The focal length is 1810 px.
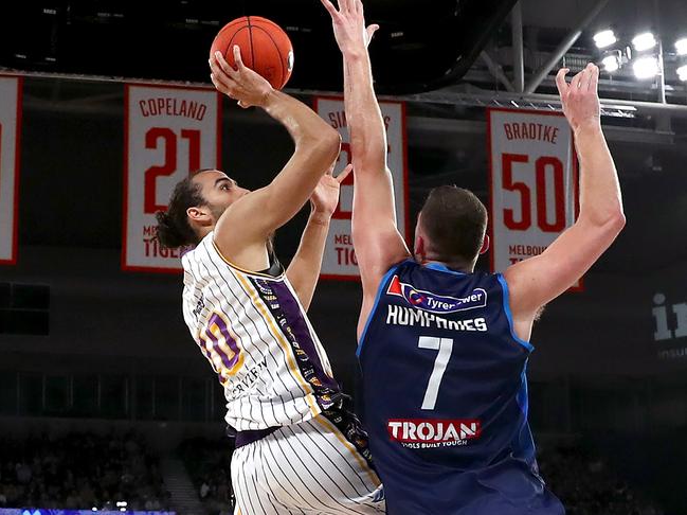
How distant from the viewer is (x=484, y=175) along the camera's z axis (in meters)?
33.9

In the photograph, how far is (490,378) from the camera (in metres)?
6.00

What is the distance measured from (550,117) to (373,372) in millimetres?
16300

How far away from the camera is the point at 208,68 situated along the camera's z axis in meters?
22.6

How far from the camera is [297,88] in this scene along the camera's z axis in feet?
73.6

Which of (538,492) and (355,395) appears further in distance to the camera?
(355,395)

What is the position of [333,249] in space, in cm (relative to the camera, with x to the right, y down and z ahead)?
(-11, -9, 2072)

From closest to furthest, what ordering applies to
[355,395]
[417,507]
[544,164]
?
[417,507] → [544,164] → [355,395]

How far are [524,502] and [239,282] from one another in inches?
63.3

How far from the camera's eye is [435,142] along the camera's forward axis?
3015cm

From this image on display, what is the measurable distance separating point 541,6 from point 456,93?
8.32 feet

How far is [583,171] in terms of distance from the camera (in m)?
6.32

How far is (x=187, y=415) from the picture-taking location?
43.3 m

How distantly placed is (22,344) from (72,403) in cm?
230

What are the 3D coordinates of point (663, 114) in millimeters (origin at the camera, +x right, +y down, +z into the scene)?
(4582, -2041, 25943)

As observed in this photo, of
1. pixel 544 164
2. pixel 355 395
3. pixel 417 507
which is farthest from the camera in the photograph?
pixel 355 395

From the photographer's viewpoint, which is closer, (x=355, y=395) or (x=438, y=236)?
(x=438, y=236)

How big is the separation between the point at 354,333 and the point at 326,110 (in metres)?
21.7

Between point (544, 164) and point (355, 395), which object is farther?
point (355, 395)

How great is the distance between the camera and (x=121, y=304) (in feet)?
135

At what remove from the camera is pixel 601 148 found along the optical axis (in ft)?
20.9

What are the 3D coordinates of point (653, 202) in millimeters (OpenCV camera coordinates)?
(6434, -1131, 37548)

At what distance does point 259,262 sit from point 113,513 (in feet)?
51.0
